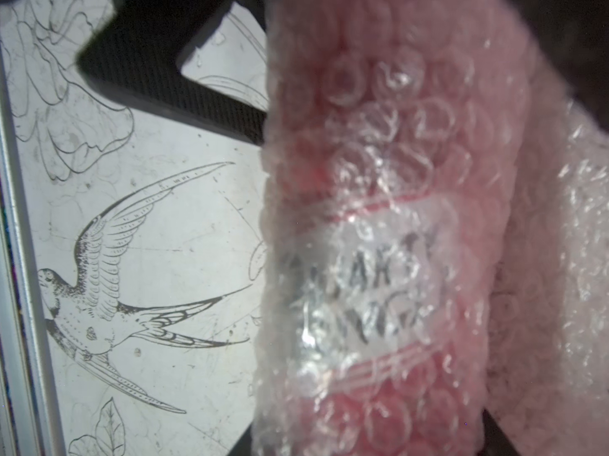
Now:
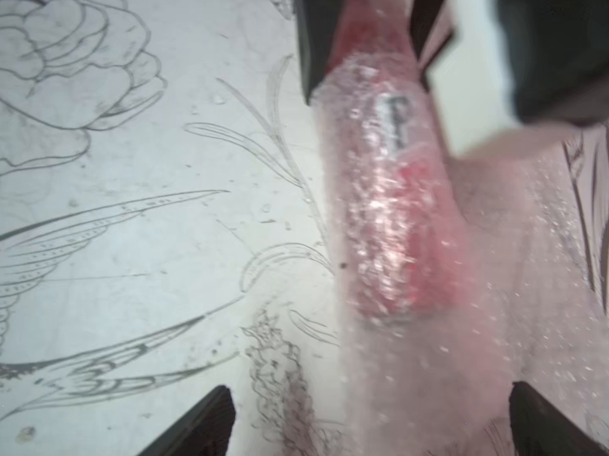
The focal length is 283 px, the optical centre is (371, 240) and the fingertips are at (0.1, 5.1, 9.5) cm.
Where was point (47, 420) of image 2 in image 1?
[144, 347]
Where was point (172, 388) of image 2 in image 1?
[205, 352]
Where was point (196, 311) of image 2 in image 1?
[216, 291]
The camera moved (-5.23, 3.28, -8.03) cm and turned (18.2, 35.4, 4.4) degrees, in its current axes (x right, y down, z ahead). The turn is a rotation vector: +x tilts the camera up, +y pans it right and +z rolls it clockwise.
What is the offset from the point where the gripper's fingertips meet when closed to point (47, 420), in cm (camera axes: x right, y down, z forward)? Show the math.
Match in image 1: (144, 347)
Lens distortion: small
Without the rotation = (144, 347) rotated by (-18.2, -35.4, -4.4) degrees = (-1246, 1163)
Shift in x = -1246 - 47 = -1293 px
Pixels from centre = -1246 - 371 = -1617 px
Depth = (focal length · move right - pixels from centre · move ahead) / shift = (283 · (-5.23) - (-1617) · (-8.03)) / (-1293) = (-1480.09 - 12984.51) / (-1293) = -14464.6 / (-1293) = 11.2 cm
Right of the camera ≈ -12.8 cm
Down from the camera ≈ 6.7 cm
Offset = (right, down, depth) - fingertips = (-12.8, 6.7, 11.2) - (0.1, 5.1, 9.5) = (-12.9, 1.6, 1.7) cm
Between the fingers? no
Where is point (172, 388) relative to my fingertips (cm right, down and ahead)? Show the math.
Match in image 1: (205, 352)
Lens distortion: small
Without the rotation = (205, 352) rotated by (-18.2, -35.4, -4.4) degrees = (-483, 836)
Shift in x = -483 - 172 = -655 px
Pixels from centre = -483 - 371 = -854 px
Depth = (focal length · move right - pixels from centre · move ahead) / shift = (283 · (-5.23) - (-854) · (-8.03)) / (-655) = (-1480.09 - 6857.62) / (-655) = -8337.71 / (-655) = 12.7 cm
Right of the camera ≈ -8.9 cm
Down from the camera ≈ 6.2 cm
Offset = (right, down, depth) - fingertips = (-8.9, 6.2, 12.7) - (0.1, 5.1, 9.5) = (-9.0, 1.1, 3.2) cm
Between the fingers? no
